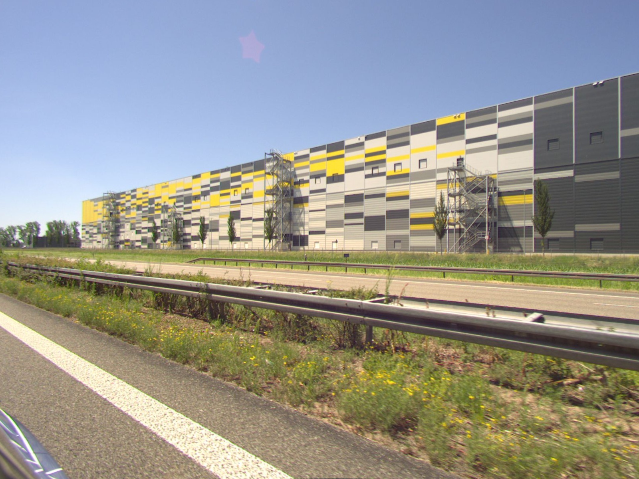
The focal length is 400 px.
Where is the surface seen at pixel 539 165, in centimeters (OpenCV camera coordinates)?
(3928, -1278, 6915)

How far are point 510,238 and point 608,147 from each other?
20.8 m

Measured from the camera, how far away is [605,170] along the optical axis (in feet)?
204

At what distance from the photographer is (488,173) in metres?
75.6

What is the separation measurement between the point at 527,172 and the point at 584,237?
1465 centimetres

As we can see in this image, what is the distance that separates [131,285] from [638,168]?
243ft

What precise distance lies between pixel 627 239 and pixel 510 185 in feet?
66.5

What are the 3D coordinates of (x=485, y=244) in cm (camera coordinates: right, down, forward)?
(3223, 100, 7567)

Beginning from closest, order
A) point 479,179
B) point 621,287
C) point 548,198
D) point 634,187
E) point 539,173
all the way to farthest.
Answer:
1. point 621,287
2. point 548,198
3. point 634,187
4. point 539,173
5. point 479,179

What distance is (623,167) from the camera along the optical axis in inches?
2386

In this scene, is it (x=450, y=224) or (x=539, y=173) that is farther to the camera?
(x=450, y=224)

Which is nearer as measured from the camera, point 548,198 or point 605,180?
point 548,198

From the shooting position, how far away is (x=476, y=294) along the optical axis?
48.1 ft

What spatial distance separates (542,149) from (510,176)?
683 centimetres

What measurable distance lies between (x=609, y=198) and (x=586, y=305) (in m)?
64.2

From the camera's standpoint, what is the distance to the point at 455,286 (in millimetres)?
18994

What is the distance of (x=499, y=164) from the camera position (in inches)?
2924

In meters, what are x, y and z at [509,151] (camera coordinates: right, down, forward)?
(35.71, -15.90, 72.86)

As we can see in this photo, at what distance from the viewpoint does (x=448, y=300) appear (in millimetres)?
12055

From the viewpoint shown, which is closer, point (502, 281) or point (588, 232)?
point (502, 281)

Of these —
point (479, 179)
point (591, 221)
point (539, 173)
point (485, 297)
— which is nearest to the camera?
point (485, 297)

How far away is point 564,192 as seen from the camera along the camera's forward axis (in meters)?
66.2

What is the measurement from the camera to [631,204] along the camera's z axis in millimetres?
59799
